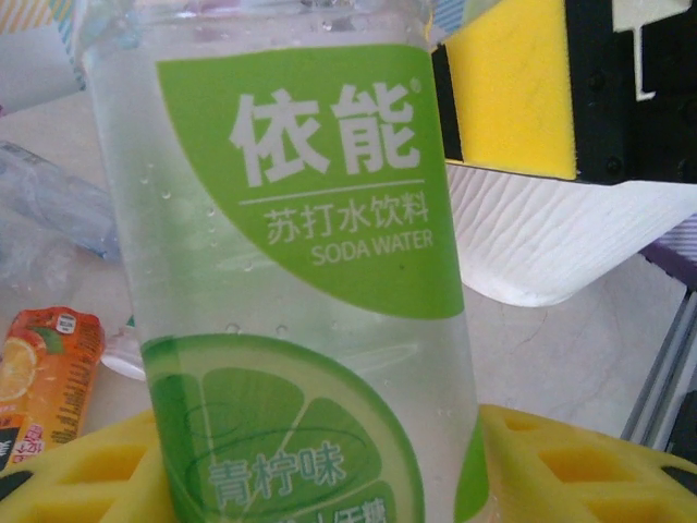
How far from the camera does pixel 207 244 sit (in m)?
0.05

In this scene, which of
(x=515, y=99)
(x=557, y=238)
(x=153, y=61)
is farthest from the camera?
(x=557, y=238)

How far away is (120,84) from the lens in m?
0.06

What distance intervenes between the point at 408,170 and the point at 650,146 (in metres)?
0.10

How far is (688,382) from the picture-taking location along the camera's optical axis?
44.8 cm

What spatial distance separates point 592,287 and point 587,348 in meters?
0.09

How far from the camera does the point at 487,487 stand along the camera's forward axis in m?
0.07

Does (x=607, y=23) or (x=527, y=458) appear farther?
(x=607, y=23)

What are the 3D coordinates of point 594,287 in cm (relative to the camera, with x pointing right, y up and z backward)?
(29.6, -2.8, -49.9)

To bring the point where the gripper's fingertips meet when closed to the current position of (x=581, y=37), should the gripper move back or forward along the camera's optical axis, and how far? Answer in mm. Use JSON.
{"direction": "forward", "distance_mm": 20}

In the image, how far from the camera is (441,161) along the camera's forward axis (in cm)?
6.4

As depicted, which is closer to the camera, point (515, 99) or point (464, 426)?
point (464, 426)

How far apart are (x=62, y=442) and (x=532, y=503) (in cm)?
30.9

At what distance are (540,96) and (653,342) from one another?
0.48m

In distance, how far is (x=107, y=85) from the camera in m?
0.06

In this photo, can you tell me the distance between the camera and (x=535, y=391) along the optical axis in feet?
1.34

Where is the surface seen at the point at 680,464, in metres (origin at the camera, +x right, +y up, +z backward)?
(0.050, -0.030, -0.063)

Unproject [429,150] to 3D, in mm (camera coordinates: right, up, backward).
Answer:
(13, 16, -62)

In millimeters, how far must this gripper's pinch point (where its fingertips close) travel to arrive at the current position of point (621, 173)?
109

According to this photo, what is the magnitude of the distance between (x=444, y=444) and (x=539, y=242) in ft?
1.16

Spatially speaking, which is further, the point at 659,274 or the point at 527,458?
the point at 659,274

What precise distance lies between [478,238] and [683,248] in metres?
0.36

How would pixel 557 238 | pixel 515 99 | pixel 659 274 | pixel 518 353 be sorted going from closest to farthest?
pixel 515 99 → pixel 557 238 → pixel 518 353 → pixel 659 274

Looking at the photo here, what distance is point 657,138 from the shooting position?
0.393ft

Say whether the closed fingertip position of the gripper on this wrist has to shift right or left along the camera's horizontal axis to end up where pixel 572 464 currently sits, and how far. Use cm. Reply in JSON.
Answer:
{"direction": "right", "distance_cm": 3.7}

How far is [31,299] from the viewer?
1.215 ft

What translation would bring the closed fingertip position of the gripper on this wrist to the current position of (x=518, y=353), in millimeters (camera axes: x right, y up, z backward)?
(177, -56, -337)
